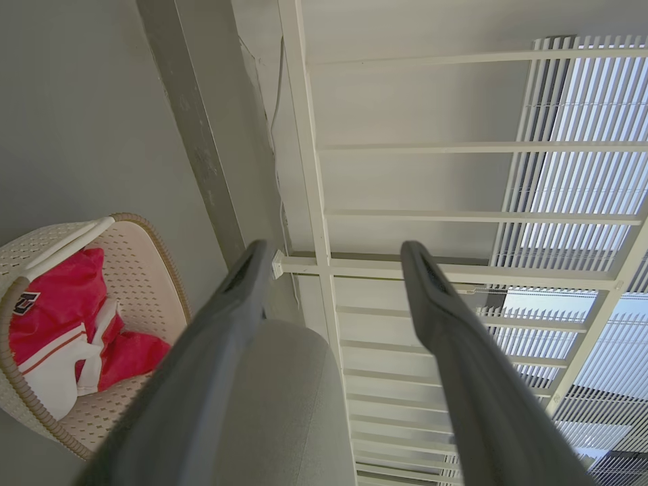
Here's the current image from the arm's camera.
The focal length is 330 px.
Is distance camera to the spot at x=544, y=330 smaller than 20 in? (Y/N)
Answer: N
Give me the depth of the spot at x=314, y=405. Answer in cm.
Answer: 63.0 cm
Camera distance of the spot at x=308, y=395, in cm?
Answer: 63.1 cm
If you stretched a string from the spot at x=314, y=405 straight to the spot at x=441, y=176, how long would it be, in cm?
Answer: 74.5 cm
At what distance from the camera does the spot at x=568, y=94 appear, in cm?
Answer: 72.1 cm
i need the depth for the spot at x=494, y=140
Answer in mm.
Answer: 923 mm
